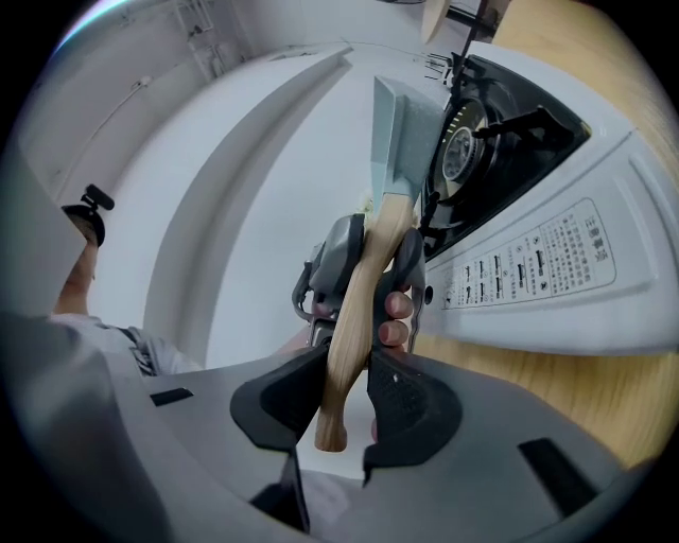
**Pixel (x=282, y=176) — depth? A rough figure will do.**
54 centimeters, roughly.

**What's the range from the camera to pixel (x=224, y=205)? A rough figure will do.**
Around 51 centimeters.

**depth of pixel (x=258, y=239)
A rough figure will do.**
Depth: 48 centimeters.

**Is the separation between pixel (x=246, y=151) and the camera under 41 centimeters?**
No.

